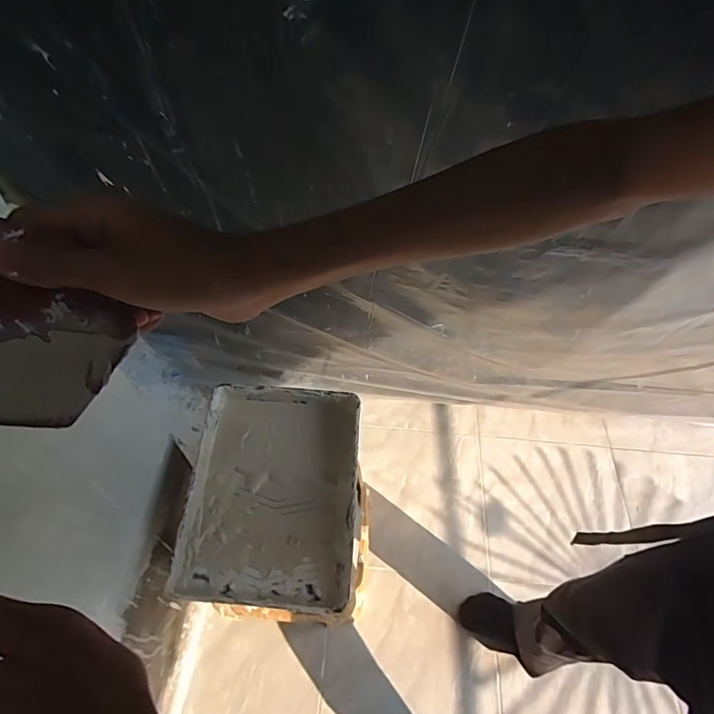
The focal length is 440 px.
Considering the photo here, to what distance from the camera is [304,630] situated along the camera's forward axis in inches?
40.20

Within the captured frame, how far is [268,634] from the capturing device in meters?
1.025

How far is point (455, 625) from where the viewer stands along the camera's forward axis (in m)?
1.050

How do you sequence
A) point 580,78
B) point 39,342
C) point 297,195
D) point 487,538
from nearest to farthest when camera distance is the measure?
point 39,342, point 580,78, point 297,195, point 487,538

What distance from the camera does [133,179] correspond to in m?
0.593

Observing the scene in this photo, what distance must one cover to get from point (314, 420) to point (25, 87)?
59.8 centimetres

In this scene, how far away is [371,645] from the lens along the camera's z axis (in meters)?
1.016

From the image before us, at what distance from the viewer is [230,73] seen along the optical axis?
44.5 cm

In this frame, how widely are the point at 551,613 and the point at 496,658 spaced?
1.368ft

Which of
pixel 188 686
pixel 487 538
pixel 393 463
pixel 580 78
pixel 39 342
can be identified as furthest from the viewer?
pixel 393 463

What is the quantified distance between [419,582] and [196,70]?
111.7 centimetres

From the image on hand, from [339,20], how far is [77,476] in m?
0.570

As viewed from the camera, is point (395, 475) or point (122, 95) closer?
point (122, 95)

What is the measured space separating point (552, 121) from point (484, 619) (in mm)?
1049

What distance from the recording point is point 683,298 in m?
0.696

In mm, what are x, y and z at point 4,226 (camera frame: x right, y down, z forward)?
(-169, -62, 212)

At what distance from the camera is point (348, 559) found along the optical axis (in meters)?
0.698

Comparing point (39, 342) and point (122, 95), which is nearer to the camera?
point (39, 342)

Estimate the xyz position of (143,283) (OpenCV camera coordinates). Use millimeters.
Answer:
(-106, -36, 219)

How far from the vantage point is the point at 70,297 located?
8.87 inches

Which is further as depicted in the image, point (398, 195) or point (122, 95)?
point (122, 95)

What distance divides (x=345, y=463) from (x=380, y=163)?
1.626 feet

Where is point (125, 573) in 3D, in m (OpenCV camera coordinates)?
(-0.350, 0.327, 0.667)
